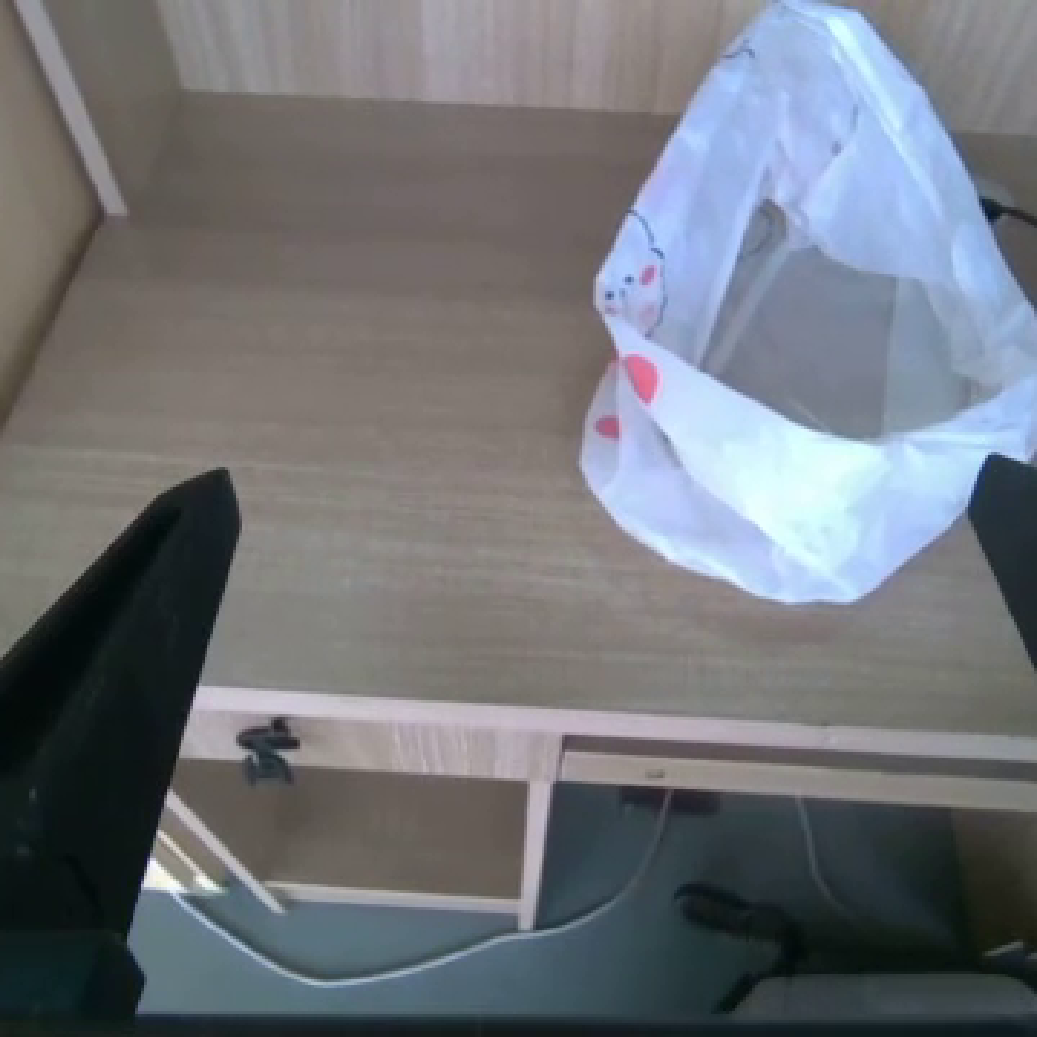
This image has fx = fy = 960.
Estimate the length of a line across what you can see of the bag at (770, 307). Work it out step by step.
Real span ≈ 23.4 cm
Opposite edges: (656, 168), (949, 524)
Span in pixels = √((949 - 656)² + (524 - 168)²) = 461 px
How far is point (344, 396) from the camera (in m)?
0.537
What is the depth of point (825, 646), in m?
0.458
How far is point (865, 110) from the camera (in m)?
0.548
